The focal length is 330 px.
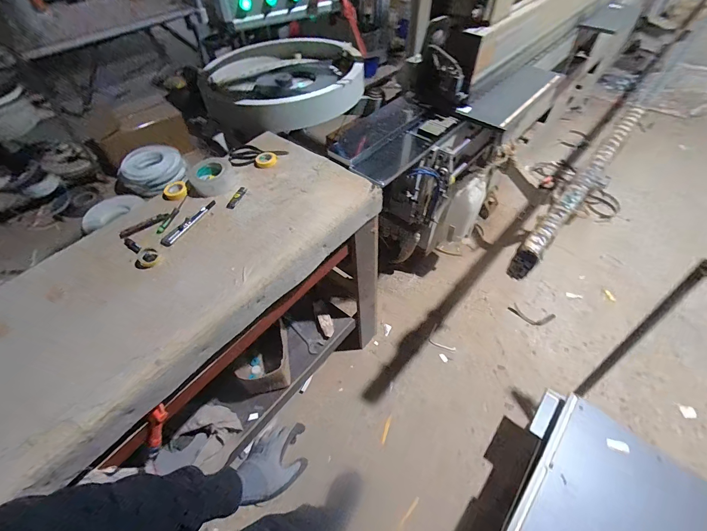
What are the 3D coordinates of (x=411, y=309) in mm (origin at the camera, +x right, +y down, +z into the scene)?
(328, 248, 1830)

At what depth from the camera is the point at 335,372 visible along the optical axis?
1584mm

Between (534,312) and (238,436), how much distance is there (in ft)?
5.19

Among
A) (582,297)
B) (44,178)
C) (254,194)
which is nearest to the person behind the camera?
(254,194)

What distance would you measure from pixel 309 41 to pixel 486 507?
6.564 ft

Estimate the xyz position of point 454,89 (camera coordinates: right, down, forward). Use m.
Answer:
(0.355, -0.616, 1.143)

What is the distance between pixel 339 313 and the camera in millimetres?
1801

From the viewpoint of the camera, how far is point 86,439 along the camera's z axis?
0.58 m

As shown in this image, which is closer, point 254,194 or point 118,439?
point 118,439

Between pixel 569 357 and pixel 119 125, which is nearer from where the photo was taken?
pixel 569 357

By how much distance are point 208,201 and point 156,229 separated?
162mm

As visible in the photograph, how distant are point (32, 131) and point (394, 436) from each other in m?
2.41

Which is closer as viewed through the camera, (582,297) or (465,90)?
(465,90)

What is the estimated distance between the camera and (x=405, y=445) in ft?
4.70

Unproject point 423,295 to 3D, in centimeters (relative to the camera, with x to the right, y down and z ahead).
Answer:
(40.4, 17.4, 186.9)

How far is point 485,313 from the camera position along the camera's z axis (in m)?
1.80

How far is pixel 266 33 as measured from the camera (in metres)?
1.07

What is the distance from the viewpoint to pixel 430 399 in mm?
1537

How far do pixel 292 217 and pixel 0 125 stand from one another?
62.78 inches

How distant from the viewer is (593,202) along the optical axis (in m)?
2.32

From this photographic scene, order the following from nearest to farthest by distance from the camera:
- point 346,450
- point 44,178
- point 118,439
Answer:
point 118,439 < point 346,450 < point 44,178

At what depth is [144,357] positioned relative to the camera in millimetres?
676

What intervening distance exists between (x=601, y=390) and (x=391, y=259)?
1169 millimetres
